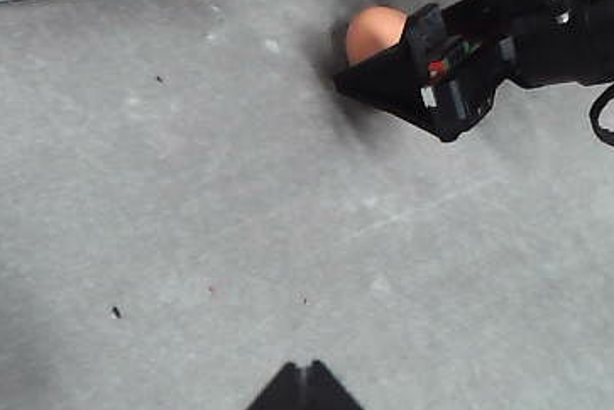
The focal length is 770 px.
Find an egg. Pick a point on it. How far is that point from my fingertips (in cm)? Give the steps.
Where the fingertips would meet: pixel (311, 382), depth ≈ 12.3 cm
Egg: pixel (378, 27), depth ≈ 42.1 cm
Ahead = object depth − fingertip depth = 42.1 − 12.3 = 29.8 cm
Right of the fingertips ≈ 3.9 cm
Down from the fingertips ≈ -12.2 cm
Straight-line distance = √(ahead² + right² + down²) = √(29.8² + 3.9² + (-12.2)²) = 32.4 cm
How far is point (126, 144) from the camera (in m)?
0.35
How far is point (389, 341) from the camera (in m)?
0.37
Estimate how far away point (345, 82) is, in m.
0.41
